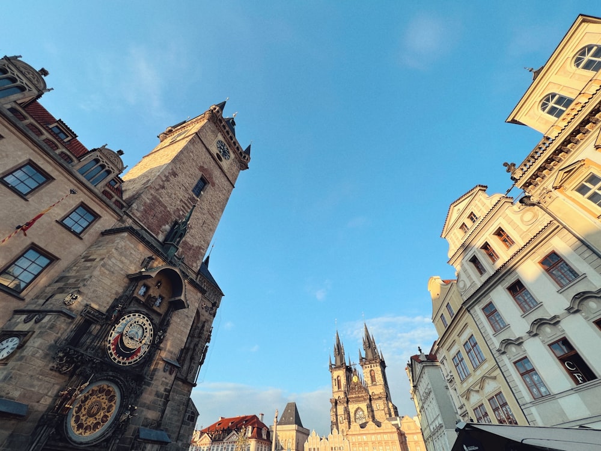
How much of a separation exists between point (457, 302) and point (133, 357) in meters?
18.7

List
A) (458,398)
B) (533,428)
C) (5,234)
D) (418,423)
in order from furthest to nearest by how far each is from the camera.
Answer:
(418,423), (458,398), (5,234), (533,428)

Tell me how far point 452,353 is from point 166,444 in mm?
18014

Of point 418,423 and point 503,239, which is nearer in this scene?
point 503,239

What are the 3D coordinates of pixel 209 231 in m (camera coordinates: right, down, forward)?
(-6.79, 0.47, 19.92)

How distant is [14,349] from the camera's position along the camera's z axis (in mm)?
7832

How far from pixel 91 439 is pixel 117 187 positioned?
37.4 ft

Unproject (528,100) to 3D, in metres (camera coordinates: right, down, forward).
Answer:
(13.47, -7.37, 15.77)

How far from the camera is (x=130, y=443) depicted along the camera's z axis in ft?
33.0

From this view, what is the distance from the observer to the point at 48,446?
774 centimetres

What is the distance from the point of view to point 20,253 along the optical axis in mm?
9422

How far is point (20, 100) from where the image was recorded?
433 inches

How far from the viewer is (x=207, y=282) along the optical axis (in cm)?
1880

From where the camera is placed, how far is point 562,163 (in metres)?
12.0

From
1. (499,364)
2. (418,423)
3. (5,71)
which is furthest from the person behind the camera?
(418,423)

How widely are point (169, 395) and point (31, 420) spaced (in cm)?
548

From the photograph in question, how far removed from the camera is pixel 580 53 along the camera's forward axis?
43.5ft

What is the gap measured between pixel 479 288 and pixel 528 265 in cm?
283

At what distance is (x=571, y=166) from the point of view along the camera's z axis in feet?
37.3

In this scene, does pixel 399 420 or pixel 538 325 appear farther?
pixel 399 420

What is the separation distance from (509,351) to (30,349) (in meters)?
18.9

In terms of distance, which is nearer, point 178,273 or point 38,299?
point 38,299

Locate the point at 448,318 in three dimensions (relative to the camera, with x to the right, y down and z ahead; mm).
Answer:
(10828, 6787, 19516)
